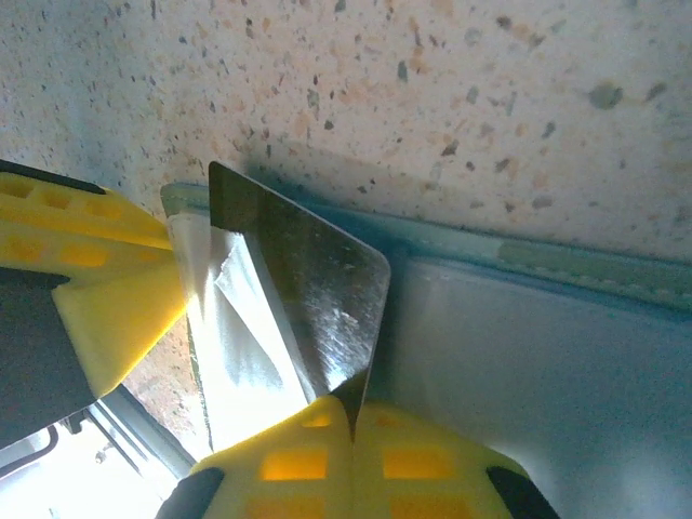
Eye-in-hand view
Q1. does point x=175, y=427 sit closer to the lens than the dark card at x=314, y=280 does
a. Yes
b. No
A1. b

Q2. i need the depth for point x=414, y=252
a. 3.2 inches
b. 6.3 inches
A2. a

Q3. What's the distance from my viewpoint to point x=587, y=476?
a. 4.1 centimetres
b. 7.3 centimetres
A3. b

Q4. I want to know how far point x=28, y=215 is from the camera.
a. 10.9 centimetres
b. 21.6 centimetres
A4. a

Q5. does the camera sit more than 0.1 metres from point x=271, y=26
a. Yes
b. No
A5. b

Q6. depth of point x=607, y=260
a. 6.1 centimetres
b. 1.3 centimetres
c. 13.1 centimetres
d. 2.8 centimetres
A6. a

